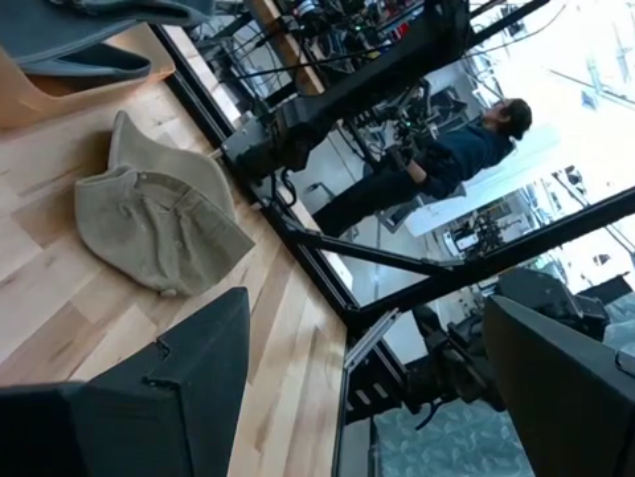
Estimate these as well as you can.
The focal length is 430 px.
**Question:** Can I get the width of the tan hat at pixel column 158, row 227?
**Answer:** 16.7 centimetres wide.

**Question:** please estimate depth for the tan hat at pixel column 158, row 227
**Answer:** Close to 46.7 centimetres.

